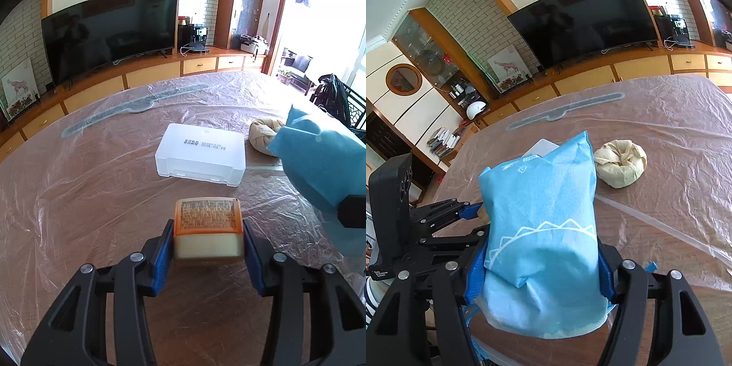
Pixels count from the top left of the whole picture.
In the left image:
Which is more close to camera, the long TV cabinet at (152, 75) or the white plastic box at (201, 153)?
the white plastic box

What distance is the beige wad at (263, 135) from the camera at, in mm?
around 174 millimeters

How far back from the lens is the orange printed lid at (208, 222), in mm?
around 95 millimeters

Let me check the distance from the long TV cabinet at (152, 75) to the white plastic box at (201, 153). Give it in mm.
around 1564 millimeters

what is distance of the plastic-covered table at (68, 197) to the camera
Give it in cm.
around 13.6 centimeters

